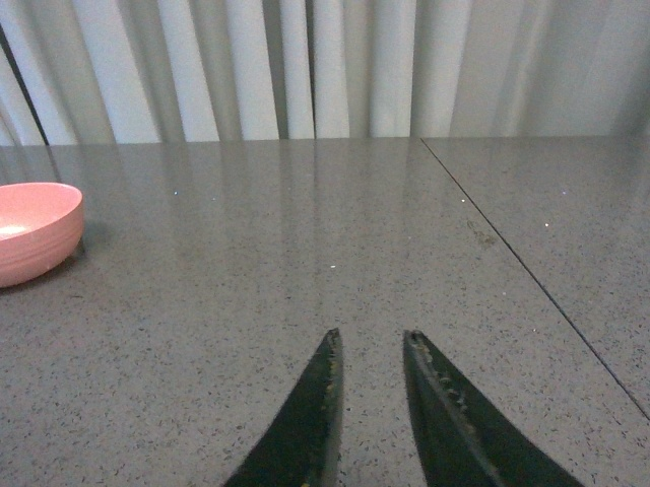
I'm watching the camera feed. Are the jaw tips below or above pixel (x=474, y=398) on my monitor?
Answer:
above
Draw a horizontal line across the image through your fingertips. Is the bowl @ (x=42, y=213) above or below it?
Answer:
above
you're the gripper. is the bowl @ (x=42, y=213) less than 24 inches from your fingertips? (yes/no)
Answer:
yes
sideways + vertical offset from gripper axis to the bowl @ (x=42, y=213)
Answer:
left: 11.4 inches, down: 3.9 inches
